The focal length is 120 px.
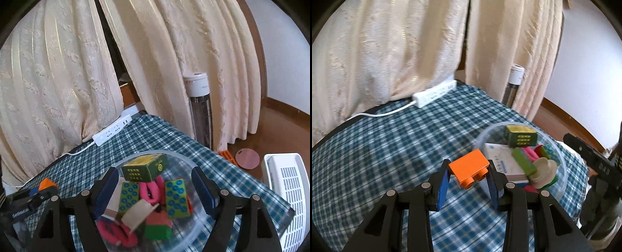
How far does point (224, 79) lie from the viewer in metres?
0.584

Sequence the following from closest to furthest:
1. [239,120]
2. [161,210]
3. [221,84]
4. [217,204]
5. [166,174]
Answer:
1. [217,204]
2. [161,210]
3. [166,174]
4. [221,84]
5. [239,120]

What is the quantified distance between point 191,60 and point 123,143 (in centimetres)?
61.5

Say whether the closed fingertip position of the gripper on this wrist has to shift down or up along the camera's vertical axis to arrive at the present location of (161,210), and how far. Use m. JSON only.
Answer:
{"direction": "down", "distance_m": 0.071}

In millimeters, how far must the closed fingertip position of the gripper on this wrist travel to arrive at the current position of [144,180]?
75

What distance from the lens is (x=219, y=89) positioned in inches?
24.81

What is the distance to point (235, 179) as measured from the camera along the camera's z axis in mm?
169

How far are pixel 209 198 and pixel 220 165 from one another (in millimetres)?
168

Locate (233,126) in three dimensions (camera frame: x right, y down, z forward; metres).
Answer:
(0.744, -0.094, 0.963)

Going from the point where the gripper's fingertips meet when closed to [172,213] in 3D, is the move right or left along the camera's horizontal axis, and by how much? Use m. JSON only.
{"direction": "right", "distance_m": 0.021}

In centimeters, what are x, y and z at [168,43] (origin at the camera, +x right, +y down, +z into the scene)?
(4.7, -34.5, 34.4)

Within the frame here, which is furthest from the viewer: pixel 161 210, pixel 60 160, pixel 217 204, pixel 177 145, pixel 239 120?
pixel 239 120

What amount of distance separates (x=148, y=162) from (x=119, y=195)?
8.5 centimetres

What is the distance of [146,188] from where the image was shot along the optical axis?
200 mm

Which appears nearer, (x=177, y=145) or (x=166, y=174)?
(x=166, y=174)

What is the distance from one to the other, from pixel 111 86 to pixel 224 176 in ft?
1.453

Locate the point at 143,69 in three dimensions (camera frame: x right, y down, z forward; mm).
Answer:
(-60, -312, 495)

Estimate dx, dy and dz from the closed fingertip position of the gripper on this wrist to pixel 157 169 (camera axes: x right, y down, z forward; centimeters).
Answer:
(0.2, 2.2, 7.3)

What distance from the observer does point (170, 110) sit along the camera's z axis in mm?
554

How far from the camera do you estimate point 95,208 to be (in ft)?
0.197

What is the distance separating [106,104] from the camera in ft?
1.307

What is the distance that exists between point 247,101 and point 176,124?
0.821 m

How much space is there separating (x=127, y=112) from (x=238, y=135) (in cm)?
116.2

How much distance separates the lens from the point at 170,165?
25.6 centimetres

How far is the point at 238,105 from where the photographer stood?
0.860 meters

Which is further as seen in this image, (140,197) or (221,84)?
(221,84)

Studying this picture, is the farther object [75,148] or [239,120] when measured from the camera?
[239,120]
